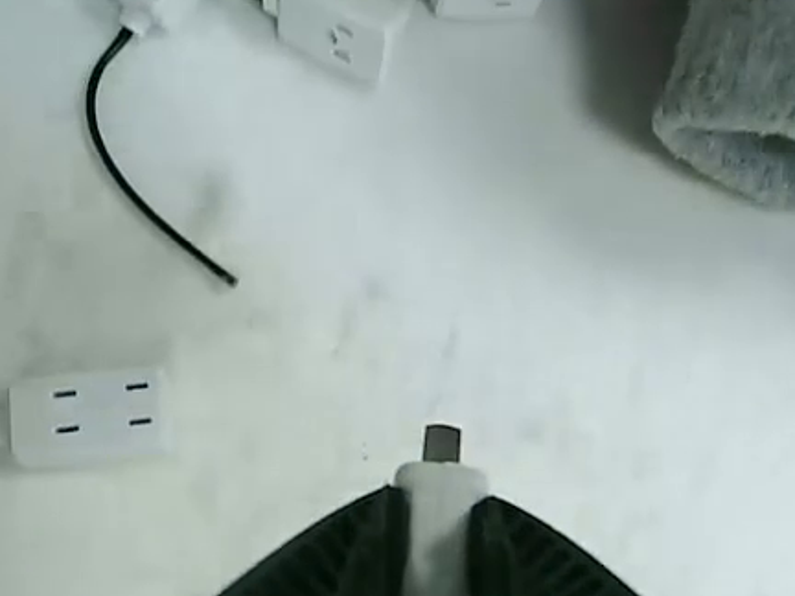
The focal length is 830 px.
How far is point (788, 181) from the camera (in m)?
0.34
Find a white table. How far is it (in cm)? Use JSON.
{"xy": [751, 407], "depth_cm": 34.0}
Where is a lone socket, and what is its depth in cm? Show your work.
Pixel: (87, 414)
Endpoints: (80, 374), (89, 464)
Size in pixels = √((89 - 80)² + (464 - 374)²) = 90 px
Actual size ≈ 3.0 cm
Distance from the camera = focal length × actual size / size in pixels = 830 × 3.0 / 90 = 27.7 cm
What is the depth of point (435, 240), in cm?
32.8
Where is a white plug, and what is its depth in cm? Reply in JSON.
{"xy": [433, 563], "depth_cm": 13.0}
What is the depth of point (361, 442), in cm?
30.0
